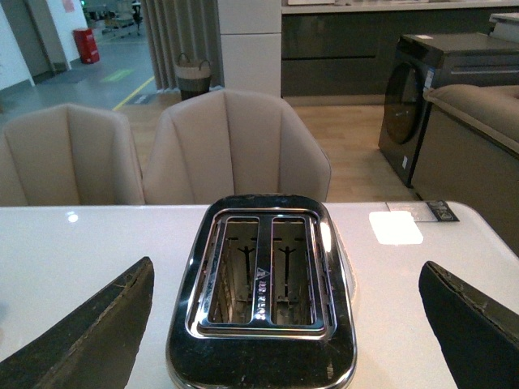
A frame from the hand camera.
Find a toaster. Give the pixel, then the depth in cm.
262,341, 24.1 centimetres
